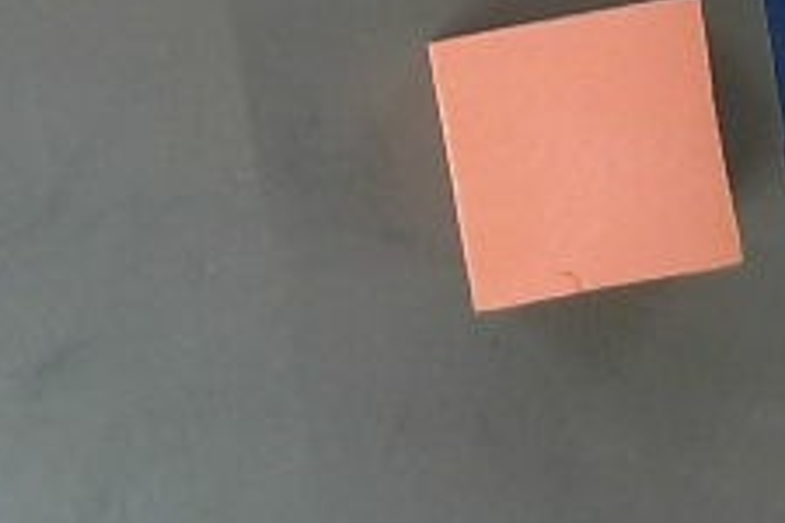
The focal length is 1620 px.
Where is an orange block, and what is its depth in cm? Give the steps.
Position in the image: (577, 120)
Opposite edges: (450, 176), (715, 130)
Size in the image = sqrt((715 - 450)^2 + (176 - 130)^2) = 269 px
Real size: about 6.1 cm
Distance = focal length * real size / size in the image = 1620 * 6.1 / 269 = 36.7 cm
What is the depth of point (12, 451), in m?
0.389
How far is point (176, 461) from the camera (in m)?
0.385
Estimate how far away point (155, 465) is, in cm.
38.6
